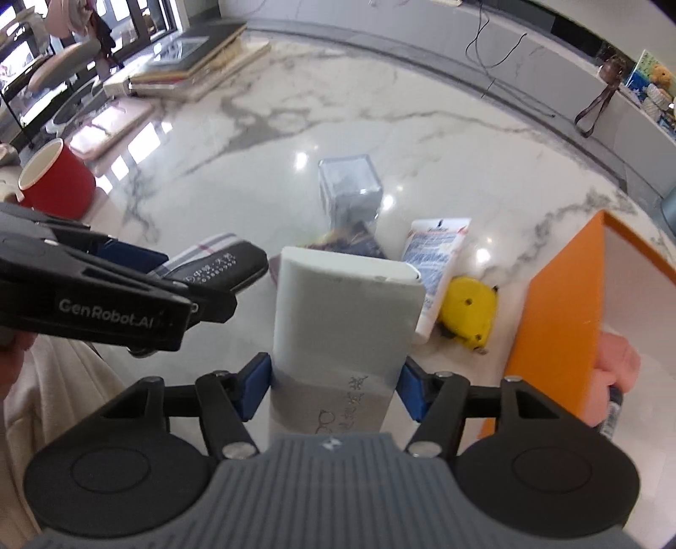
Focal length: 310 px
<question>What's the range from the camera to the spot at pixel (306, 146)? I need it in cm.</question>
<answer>33.6 centimeters</answer>
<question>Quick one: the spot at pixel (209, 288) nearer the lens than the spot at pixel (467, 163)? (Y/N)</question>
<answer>Y</answer>
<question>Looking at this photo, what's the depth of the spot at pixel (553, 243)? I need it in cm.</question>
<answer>28.1 centimeters</answer>
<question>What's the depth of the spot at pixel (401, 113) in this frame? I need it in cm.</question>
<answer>36.5 centimeters</answer>
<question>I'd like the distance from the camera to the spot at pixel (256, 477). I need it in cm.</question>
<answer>4.8 centimeters</answer>
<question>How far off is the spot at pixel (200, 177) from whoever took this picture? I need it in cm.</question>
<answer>32.0 centimeters</answer>
